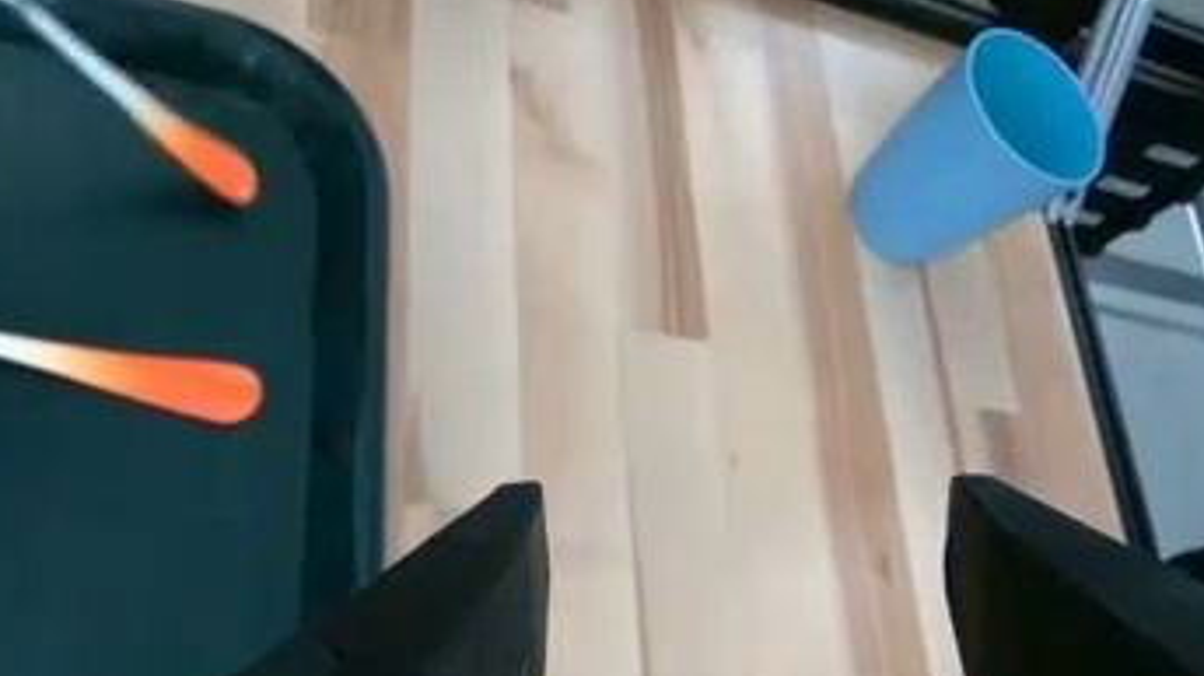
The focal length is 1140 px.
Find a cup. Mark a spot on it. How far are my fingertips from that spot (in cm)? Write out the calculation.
Where the fingertips would meet: pixel (745, 533), depth ≈ 11.0 cm
Cup: pixel (974, 148), depth ≈ 49.1 cm
Forward = object depth − fingertip depth = 49.1 − 11.0 = 38.1 cm
Right of the fingertips ≈ 13.5 cm
Down from the fingertips ≈ -10.0 cm
Total distance = √(forward² + right² + down²) = √(38.1² + 13.5² + (-10.0)²) = 41.6 cm
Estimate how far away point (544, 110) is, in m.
0.503
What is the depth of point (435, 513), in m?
0.399
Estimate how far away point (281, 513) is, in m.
0.372
